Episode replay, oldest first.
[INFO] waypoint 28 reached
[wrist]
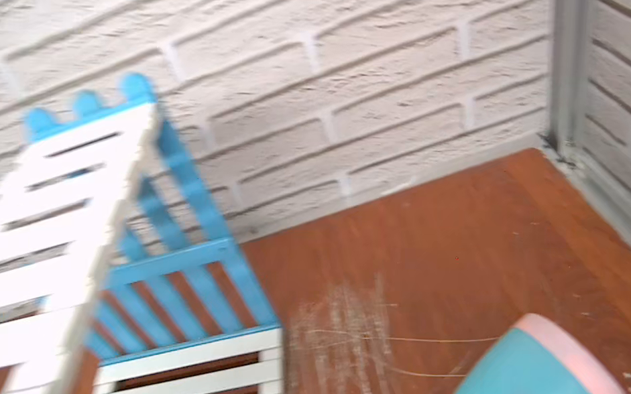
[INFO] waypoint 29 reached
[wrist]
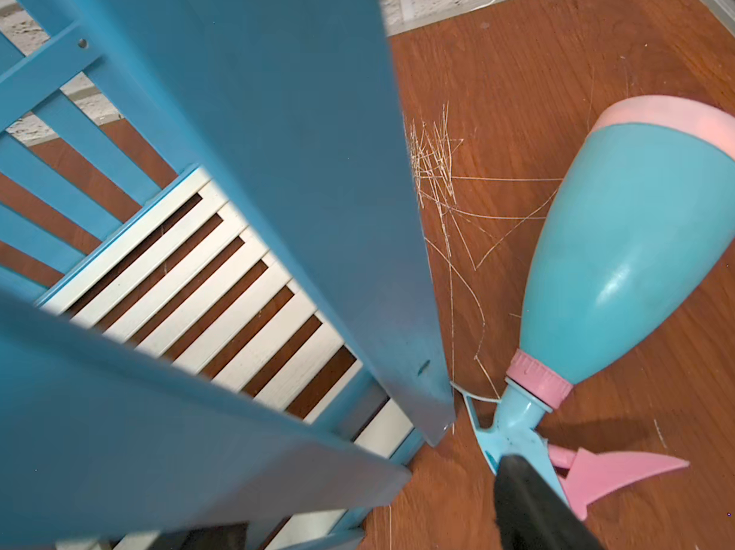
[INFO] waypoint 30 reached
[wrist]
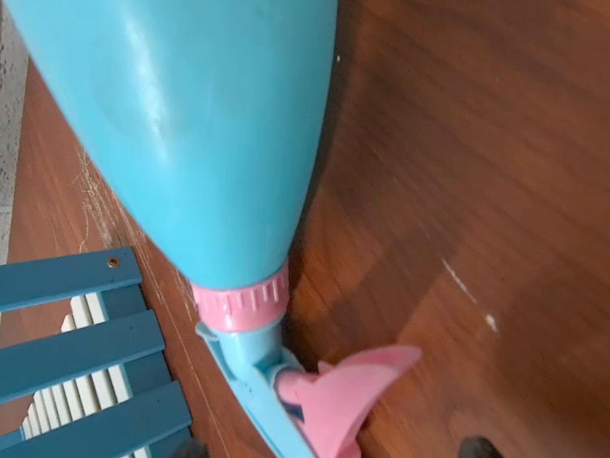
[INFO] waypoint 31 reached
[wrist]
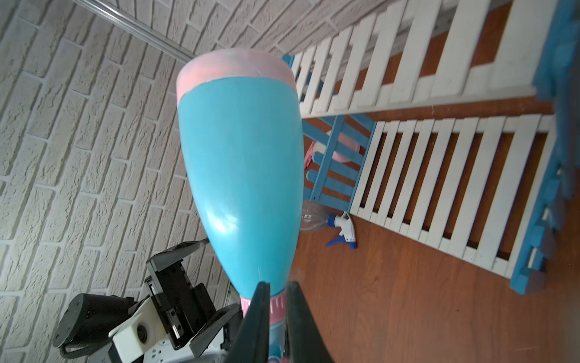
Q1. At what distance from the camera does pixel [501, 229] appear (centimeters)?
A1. approx. 28.5 cm

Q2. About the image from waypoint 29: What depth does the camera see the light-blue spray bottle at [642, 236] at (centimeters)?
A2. approx. 18.3 cm

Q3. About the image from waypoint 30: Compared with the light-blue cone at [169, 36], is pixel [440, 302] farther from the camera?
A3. yep

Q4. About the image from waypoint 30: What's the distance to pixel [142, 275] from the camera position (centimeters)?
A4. approx. 25.5 cm

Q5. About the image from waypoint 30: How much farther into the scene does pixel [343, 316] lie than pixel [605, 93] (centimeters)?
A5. approx. 6.0 cm

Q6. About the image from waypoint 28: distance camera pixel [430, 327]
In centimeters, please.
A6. approx. 44.8 cm

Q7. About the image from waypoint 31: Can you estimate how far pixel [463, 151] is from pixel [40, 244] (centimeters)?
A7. approx. 105.5 cm

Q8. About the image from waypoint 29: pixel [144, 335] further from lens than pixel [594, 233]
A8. yep

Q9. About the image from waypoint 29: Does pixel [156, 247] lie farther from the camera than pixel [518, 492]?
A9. yep

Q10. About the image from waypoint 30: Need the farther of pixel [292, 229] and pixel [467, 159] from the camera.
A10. pixel [292, 229]

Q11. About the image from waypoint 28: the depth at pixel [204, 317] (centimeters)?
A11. approx. 53.7 cm

